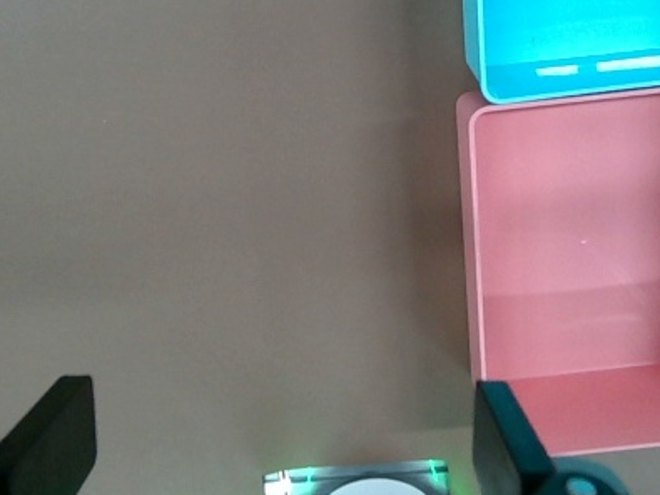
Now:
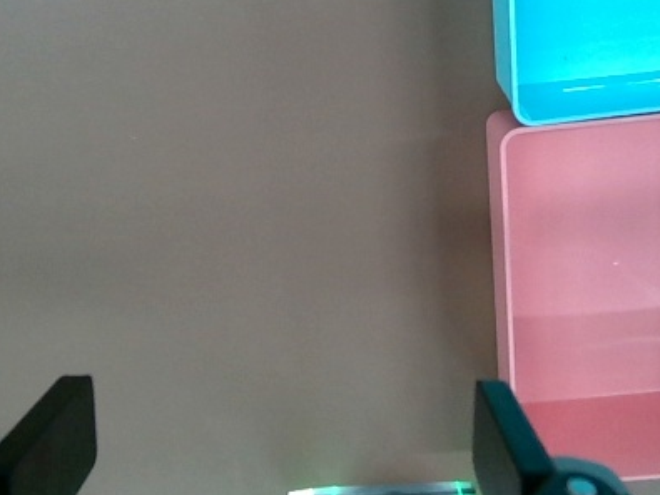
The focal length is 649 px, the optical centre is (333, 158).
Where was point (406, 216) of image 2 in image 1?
[378, 197]
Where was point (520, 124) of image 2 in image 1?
[488, 103]
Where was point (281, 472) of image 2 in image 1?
[257, 455]
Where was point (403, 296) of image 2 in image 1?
[376, 277]
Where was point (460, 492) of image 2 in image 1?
[433, 470]
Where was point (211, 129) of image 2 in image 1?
[182, 111]
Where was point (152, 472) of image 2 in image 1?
[127, 458]
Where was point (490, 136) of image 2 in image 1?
[460, 116]
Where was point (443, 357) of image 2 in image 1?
[416, 336]
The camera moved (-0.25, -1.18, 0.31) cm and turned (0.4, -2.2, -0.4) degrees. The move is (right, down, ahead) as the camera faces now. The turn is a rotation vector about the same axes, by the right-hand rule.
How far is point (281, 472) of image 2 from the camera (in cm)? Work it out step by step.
In image 1: (257, 455)
Lens distortion: small
With the camera's turn undone = (257, 455) rotated by (-0.4, 2.2, 0.4) degrees = (280, 459)
Parallax in y = 459 - 472 = -13 px
Pixels from centre = 459 - 158 = 301 px
Depth = (focal length * move down - pixels from centre * move ahead) / parallax = (649 * (-1.18) - 301 * 0.31) / (-13) = (-765.82 - 93.31) / (-13) = -859.13 / (-13) = 66.1 cm
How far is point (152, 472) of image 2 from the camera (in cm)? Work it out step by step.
In image 1: (127, 458)
Lens distortion: small
With the camera's turn undone = (127, 458) rotated by (-0.4, 2.2, 0.4) degrees = (151, 459)
Parallax in y = 459 - 472 = -13 px
Pixels from centre = 459 - 158 = 301 px
Depth = (focal length * move down - pixels from centre * move ahead) / parallax = (649 * (-1.18) - 301 * 0.31) / (-13) = (-765.82 - 93.31) / (-13) = -859.13 / (-13) = 66.1 cm
